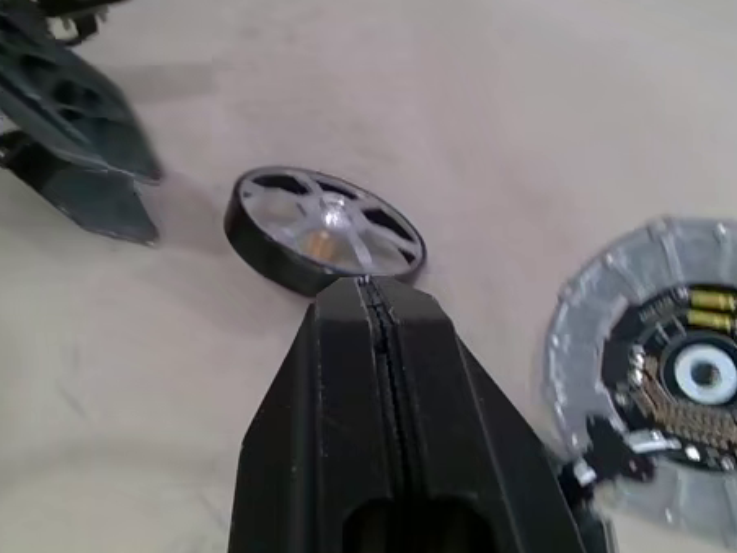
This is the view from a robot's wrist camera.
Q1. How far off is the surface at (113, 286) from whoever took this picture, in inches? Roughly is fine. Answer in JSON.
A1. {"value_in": 10}

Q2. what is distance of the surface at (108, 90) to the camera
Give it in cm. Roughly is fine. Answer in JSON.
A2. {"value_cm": 20}

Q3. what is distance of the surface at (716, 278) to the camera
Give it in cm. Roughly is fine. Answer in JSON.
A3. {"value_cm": 19}

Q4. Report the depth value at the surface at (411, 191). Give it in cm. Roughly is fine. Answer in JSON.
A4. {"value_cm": 33}

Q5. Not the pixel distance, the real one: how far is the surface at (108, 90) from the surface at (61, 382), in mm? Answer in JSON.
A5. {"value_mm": 101}

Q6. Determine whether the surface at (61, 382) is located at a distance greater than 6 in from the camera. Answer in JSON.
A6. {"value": true}

